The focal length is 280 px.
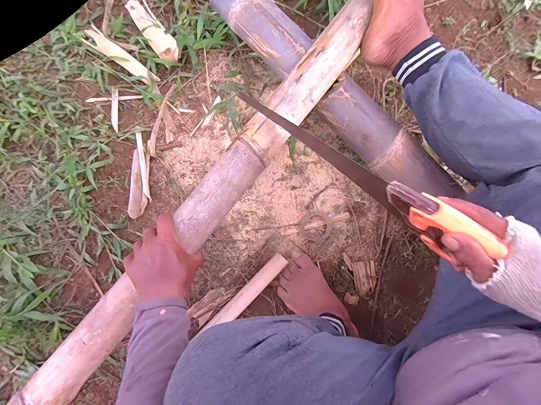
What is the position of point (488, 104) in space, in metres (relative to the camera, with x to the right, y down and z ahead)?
(0.344, -0.154, 0.441)

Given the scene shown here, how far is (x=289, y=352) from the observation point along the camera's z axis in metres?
0.262

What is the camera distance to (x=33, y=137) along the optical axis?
657 millimetres

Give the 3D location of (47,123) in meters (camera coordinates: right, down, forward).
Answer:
(-0.519, -0.183, 0.651)

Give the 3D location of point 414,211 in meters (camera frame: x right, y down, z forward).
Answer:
(0.179, 0.011, 0.348)

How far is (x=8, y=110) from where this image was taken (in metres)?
0.651

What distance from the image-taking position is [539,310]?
29.9cm

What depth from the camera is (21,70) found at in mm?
682

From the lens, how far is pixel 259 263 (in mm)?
622

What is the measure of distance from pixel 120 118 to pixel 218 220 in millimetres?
414

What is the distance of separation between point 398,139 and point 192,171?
0.451m

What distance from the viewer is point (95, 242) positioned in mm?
620

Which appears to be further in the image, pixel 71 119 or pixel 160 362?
pixel 71 119

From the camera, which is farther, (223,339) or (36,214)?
(36,214)

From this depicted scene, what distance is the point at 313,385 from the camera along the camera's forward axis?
0.250m

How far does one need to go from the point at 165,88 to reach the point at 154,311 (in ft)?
1.870

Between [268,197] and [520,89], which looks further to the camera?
[520,89]

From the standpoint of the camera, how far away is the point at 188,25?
733 mm

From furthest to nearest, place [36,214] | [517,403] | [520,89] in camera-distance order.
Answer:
[520,89] → [36,214] → [517,403]

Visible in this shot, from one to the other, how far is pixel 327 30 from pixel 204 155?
1.213 ft

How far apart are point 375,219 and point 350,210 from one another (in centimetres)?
6.0

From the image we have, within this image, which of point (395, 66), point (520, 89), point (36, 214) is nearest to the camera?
point (395, 66)

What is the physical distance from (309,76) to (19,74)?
27.75 inches
